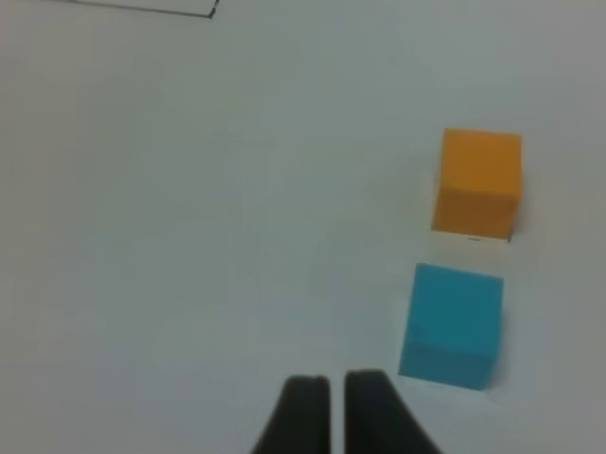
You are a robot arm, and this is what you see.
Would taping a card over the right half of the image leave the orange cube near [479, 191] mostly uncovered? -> no
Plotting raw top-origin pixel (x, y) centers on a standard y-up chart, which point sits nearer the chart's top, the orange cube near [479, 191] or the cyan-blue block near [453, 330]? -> the cyan-blue block
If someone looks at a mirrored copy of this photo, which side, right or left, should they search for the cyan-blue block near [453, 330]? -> left
